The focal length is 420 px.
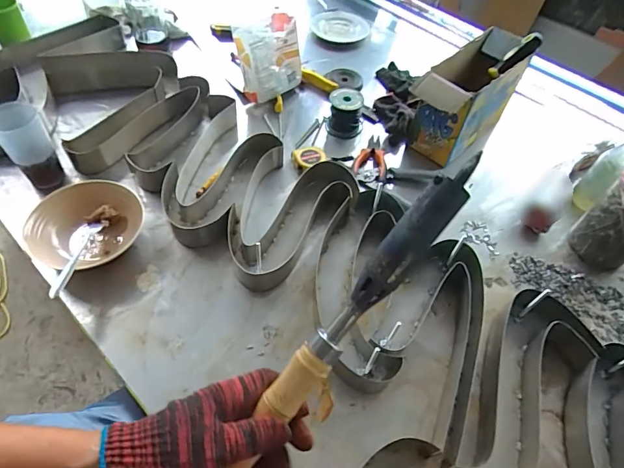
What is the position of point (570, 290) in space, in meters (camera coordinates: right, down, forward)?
(0.423, 0.093, 0.687)

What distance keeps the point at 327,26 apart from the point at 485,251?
76.2 cm

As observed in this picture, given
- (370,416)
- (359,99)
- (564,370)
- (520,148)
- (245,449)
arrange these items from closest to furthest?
(245,449)
(370,416)
(564,370)
(359,99)
(520,148)

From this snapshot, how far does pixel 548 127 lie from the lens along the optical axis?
0.937 m

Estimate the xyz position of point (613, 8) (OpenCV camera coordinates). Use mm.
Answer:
(1141, -853, 1589)

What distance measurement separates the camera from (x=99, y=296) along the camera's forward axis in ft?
2.042

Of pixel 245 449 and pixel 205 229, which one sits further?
pixel 205 229

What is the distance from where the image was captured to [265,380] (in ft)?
1.151

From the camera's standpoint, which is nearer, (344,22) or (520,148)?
(520,148)

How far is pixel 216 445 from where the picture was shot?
30.1 cm

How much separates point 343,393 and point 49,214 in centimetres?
53.7

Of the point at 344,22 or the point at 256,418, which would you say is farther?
the point at 344,22

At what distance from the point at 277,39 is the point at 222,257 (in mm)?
465

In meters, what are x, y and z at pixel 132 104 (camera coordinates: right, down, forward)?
(-0.355, -0.256, 0.829)

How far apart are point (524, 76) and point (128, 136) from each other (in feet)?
2.714

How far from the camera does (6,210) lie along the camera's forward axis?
0.700 m

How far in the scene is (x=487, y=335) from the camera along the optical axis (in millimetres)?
630

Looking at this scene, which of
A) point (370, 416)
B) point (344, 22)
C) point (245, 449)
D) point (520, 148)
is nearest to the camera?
point (245, 449)

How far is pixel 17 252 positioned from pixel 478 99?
1.555 m

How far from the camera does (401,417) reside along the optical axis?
55.3 centimetres

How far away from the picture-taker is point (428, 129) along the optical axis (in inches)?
32.16

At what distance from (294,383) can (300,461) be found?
245mm

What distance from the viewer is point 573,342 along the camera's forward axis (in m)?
0.584
